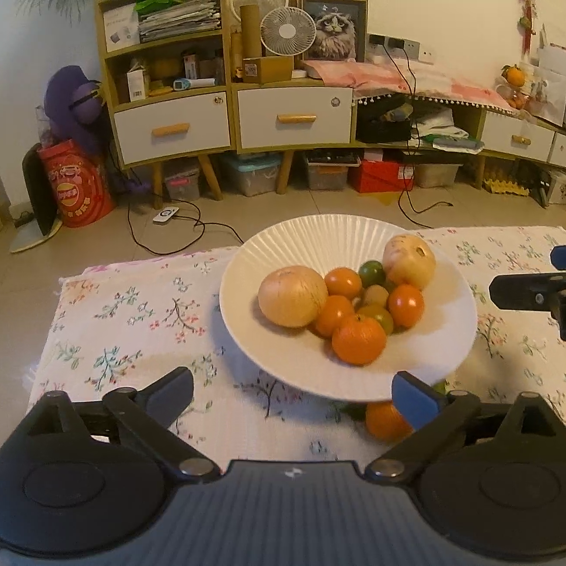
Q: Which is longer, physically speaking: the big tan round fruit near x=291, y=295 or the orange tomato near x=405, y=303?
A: big tan round fruit
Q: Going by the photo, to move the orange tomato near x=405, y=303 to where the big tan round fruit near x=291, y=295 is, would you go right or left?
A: left
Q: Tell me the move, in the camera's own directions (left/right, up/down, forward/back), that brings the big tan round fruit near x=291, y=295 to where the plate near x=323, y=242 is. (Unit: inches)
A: right by 1.2, up by 2.1, forward by 3.7
